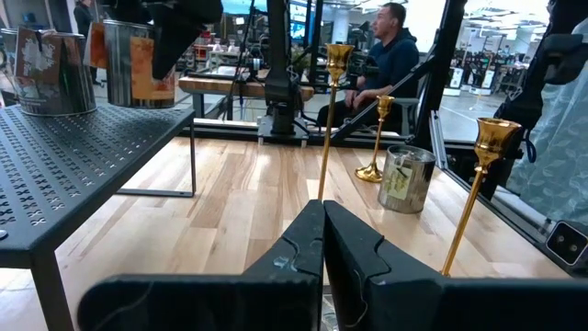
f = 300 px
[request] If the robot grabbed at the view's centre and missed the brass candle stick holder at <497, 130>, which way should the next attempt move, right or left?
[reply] Right
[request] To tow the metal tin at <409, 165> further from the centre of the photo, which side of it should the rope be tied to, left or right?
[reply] Right
